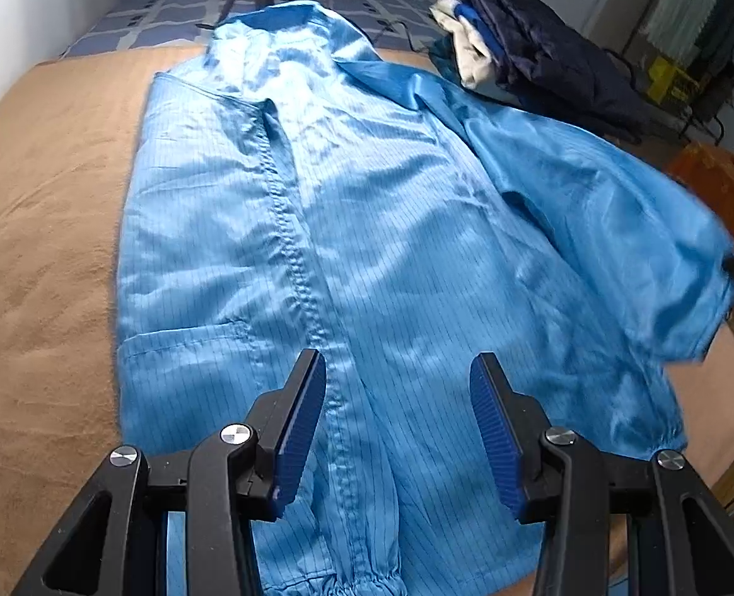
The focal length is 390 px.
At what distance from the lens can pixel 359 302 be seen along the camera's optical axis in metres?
0.273

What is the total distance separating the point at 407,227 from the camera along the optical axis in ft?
1.088

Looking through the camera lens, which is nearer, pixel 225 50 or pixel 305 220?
pixel 305 220

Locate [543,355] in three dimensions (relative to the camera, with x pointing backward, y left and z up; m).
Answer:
(-0.282, -0.138, -0.047)

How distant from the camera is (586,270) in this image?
324mm

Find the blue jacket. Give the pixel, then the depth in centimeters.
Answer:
(367, 217), 32.9 centimeters

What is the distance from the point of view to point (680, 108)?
1.782 m

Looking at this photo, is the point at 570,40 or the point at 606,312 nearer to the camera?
the point at 606,312

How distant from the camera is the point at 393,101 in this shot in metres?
0.484

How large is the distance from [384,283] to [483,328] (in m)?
0.081

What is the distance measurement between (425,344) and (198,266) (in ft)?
0.558

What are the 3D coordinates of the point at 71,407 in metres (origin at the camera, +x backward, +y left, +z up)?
(-0.190, 0.191, -0.074)

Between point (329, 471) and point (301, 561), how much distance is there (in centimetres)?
5.7

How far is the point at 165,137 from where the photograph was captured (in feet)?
1.056

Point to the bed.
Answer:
[14,306]

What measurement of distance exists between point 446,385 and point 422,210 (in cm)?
17.1

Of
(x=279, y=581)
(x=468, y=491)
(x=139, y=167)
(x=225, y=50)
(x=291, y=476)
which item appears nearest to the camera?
(x=291, y=476)

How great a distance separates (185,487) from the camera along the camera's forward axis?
69mm

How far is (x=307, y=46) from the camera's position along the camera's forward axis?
0.485 m
